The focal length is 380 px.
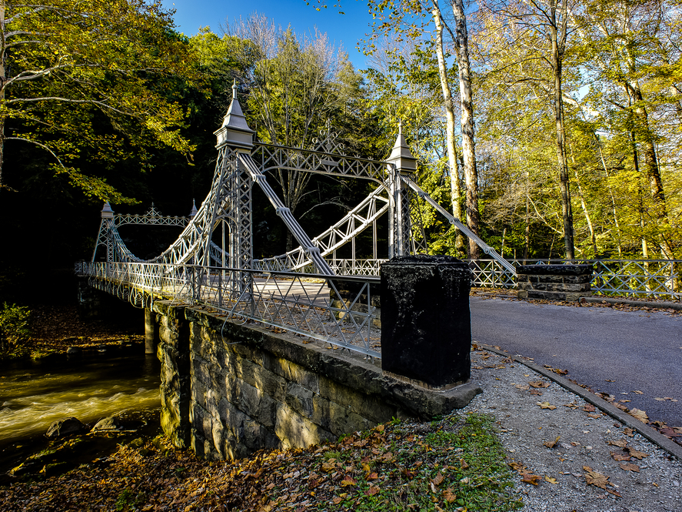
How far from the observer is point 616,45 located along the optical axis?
10.9 meters

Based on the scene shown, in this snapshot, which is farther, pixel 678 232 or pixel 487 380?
pixel 678 232

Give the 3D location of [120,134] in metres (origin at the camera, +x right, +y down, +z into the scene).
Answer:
(-9.37, -5.17, 16.47)

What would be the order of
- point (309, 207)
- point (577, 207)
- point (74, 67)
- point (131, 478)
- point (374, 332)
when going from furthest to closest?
point (309, 207) > point (577, 207) > point (74, 67) > point (131, 478) > point (374, 332)

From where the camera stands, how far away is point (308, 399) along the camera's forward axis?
3718 millimetres

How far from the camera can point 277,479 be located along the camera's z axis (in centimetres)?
254

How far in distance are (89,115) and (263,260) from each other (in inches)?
304

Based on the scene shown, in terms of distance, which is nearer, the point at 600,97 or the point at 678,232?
the point at 678,232

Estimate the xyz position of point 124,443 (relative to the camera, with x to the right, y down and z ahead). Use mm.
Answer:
(-3724, 3229, 6664)

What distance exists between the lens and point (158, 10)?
11.1m

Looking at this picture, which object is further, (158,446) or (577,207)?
(577,207)

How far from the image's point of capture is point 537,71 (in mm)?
12191

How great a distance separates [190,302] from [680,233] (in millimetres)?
11452

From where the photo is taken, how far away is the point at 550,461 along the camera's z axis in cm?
196

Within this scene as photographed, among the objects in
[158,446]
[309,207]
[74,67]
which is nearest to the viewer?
[158,446]

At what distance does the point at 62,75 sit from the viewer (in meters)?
12.3

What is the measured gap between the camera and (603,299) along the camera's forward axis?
6524 millimetres

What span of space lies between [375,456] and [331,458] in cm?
34

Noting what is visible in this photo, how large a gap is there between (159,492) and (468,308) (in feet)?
15.3

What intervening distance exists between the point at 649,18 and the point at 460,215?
24.8 ft

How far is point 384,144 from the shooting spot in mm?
18858

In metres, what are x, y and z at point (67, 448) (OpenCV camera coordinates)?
(-4.53, 3.19, 6.45)

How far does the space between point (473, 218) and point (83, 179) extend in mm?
11921
